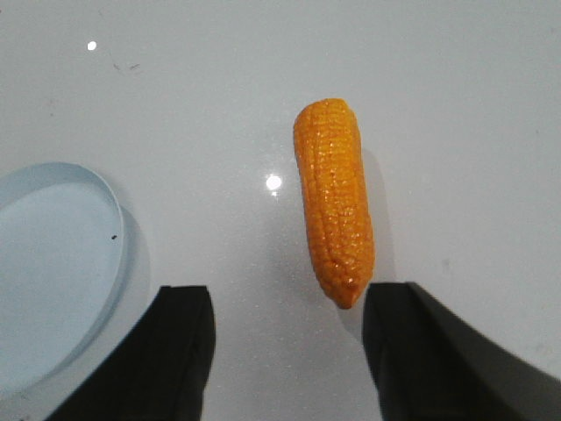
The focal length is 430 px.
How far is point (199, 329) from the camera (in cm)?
9.8
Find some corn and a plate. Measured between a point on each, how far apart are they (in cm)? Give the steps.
Corn: pixel (326, 127), depth ≈ 27.3 cm
Plate: pixel (63, 243), depth ≈ 34.1 cm
Offset across the image ≈ 21.4 cm
Depth offset = 34.1 − 27.3 = 6.8 cm
Straight-line distance = √(offset across the image² + depth offset²) = √(21.4² + 6.8²) = 22.5 cm
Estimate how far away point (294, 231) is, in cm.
29.7
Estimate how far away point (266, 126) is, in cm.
34.4
